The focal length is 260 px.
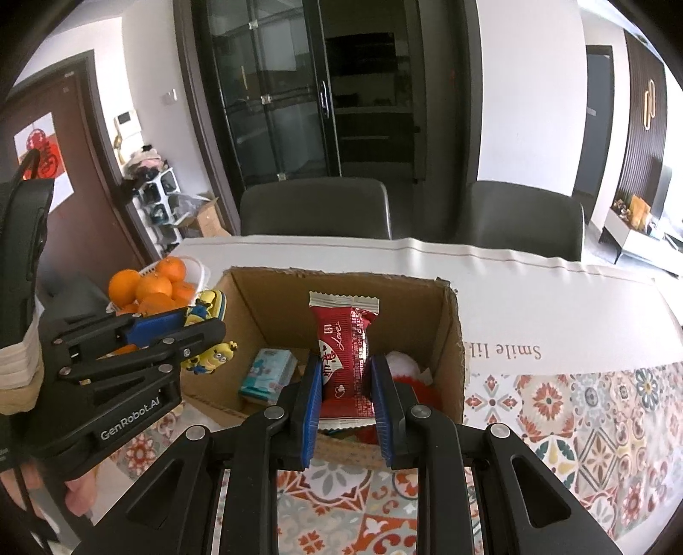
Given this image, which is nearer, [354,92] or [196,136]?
[196,136]

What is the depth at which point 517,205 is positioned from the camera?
49.9 cm

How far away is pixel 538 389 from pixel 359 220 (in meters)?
0.465

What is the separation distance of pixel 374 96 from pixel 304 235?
138.5cm

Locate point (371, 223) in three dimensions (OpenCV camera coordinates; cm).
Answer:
(5.6, -15.2, 54.5)

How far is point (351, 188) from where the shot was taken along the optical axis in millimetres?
527

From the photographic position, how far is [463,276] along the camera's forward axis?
44.4 cm

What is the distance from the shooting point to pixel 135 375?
82 millimetres

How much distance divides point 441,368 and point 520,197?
517 mm

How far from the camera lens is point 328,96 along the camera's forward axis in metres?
1.051

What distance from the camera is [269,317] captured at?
1.034 feet

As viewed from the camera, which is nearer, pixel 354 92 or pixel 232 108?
pixel 232 108

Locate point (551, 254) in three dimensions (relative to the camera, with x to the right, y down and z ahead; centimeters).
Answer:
(51.3, -9.9, 50.4)

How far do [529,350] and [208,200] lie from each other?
1.793 meters

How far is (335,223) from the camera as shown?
0.566 m

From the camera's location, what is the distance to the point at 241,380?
302 mm

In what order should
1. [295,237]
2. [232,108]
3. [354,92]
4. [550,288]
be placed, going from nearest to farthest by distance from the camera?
[550,288], [295,237], [232,108], [354,92]

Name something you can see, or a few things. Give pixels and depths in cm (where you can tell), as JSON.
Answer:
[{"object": "red snack packet", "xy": [343, 354], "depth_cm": 11.3}, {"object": "counter", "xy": [555, 299], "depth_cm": 37.5}, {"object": "small light-blue packet", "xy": [268, 374], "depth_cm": 29.5}, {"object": "patterned tile-print cloth", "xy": [576, 405]}]
